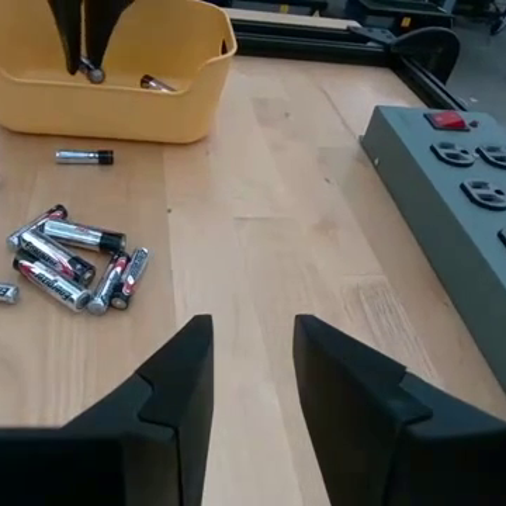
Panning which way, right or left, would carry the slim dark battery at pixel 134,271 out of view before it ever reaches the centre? right
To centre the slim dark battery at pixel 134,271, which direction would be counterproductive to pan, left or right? right
